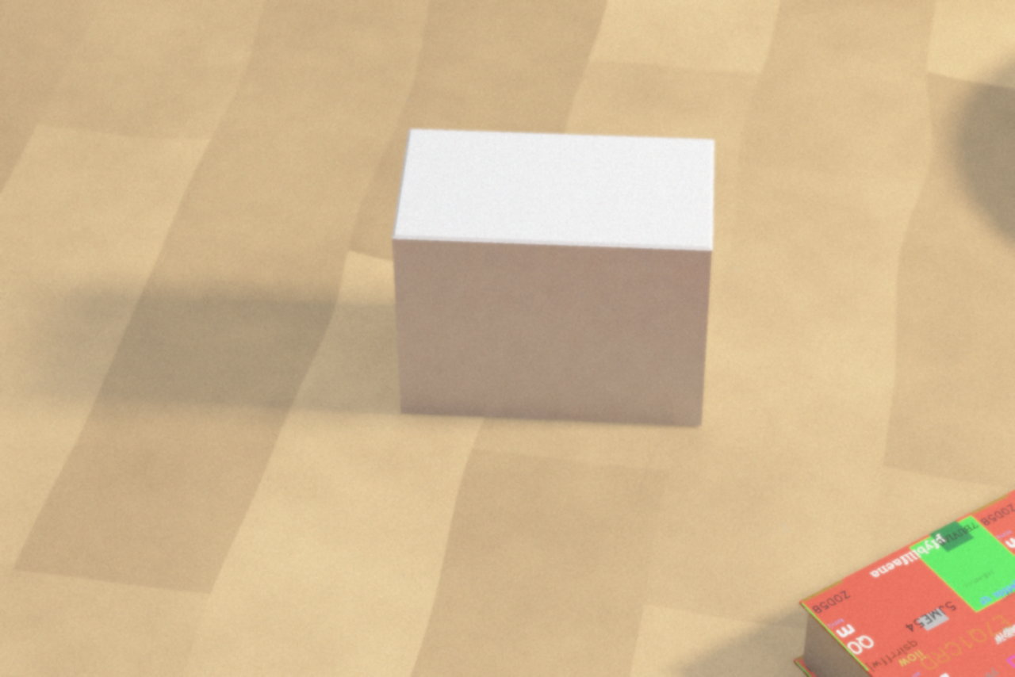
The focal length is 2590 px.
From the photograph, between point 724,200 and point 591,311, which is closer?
point 591,311

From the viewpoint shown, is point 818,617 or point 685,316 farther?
point 685,316

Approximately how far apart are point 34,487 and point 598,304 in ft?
0.54

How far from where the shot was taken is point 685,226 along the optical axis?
2.280 ft

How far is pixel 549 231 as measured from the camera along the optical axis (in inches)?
27.32

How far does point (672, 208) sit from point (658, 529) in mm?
87

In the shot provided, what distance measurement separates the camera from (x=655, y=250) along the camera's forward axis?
0.69 meters

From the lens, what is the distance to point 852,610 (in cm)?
65.1

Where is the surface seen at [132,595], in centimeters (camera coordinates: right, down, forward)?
(-10.0, 6.8, 68.8)

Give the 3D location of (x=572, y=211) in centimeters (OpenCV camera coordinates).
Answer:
(1.8, -3.4, 70.0)

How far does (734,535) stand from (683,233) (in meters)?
0.08

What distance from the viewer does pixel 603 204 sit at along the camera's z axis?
0.70 metres

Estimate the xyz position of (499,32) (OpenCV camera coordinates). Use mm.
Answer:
(-3, -103, 875)

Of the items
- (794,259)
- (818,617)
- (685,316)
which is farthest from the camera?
(794,259)

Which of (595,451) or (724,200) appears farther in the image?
(724,200)

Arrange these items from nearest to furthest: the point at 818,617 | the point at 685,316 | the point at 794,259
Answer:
1. the point at 818,617
2. the point at 685,316
3. the point at 794,259

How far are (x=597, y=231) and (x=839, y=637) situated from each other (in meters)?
0.13

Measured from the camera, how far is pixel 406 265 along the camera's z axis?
0.70 metres

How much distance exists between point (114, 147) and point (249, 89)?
5.1cm

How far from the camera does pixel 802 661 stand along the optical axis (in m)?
0.67

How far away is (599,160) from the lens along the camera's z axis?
71.6 centimetres

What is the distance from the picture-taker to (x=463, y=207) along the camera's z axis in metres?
0.70

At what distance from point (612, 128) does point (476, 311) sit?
0.480 feet
